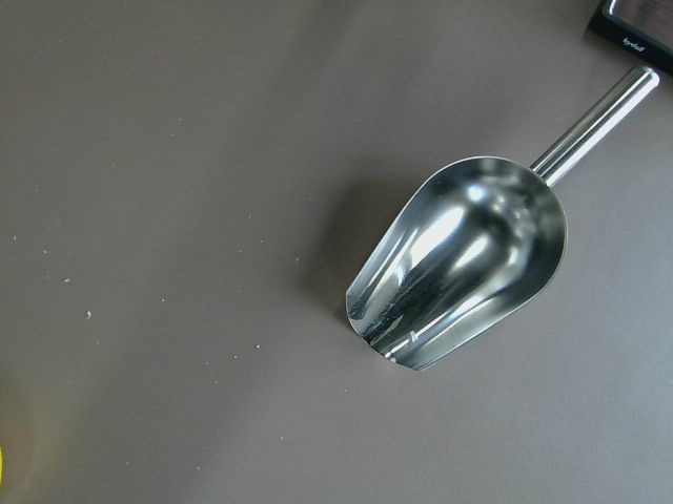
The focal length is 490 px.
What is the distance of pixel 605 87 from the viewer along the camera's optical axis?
1.143 ft

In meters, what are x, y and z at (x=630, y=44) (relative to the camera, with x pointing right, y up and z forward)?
(0.208, 0.147, 0.344)

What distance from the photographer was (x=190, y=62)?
0.34 m

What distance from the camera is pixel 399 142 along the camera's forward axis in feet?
1.11

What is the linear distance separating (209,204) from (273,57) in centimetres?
11.2

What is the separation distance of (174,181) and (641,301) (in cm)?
33.2

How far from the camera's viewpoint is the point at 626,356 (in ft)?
1.09

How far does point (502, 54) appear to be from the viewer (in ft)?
1.14

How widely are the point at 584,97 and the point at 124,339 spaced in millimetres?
359

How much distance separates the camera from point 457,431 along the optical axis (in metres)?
0.32

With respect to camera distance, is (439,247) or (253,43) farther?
(253,43)

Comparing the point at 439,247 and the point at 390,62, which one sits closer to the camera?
the point at 439,247

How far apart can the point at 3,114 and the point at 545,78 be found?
37.6cm

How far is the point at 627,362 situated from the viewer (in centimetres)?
33.2

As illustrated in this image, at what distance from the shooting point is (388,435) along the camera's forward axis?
0.32 metres

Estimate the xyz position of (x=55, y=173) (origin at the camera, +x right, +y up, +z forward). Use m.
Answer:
(-0.189, 0.052, 0.325)

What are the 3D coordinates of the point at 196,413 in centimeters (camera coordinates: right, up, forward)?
(-9.2, -10.6, 31.7)

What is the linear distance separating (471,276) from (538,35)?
0.607 feet

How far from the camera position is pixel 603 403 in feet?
1.08

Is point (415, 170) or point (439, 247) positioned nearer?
point (439, 247)

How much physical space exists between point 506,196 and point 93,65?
29.0 centimetres
